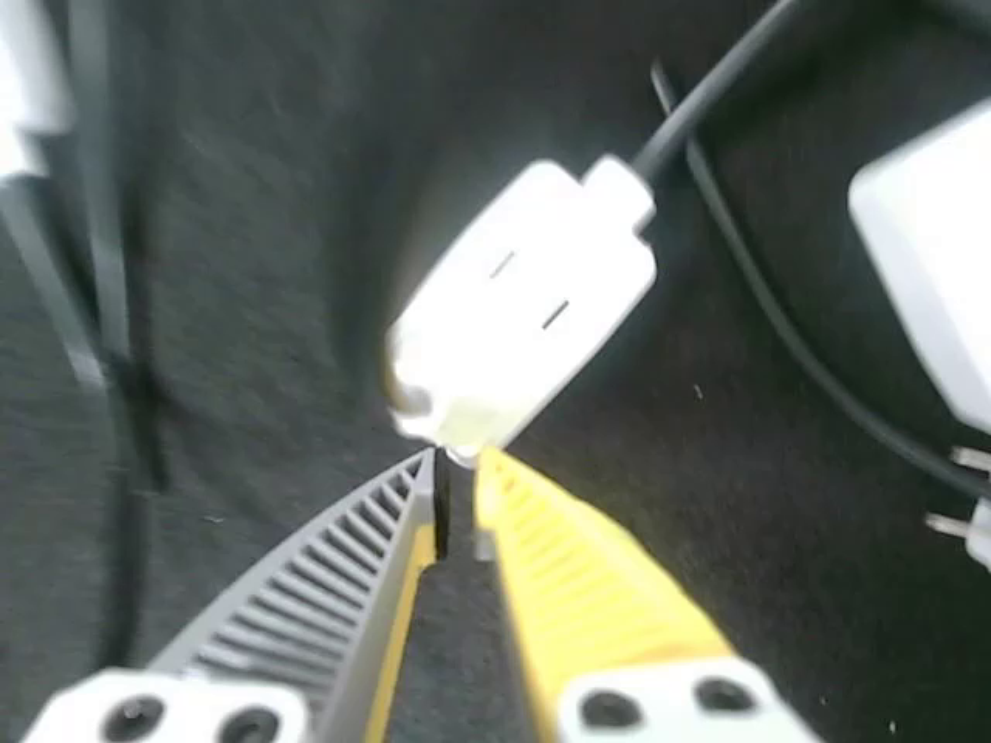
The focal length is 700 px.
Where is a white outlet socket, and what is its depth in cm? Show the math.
Pixel: (527, 311)
Edges: (452, 243), (586, 363)
Apparent size = sqrt((586 - 452)^2 + (363 - 243)^2) = 180 px
Actual size: about 3.1 cm
Distance from the camera = focal length * actual size / apparent size = 700 * 3.1 / 180 = 12.1 cm
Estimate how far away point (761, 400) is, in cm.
13.6
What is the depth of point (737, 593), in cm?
14.3
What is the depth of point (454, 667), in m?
0.152
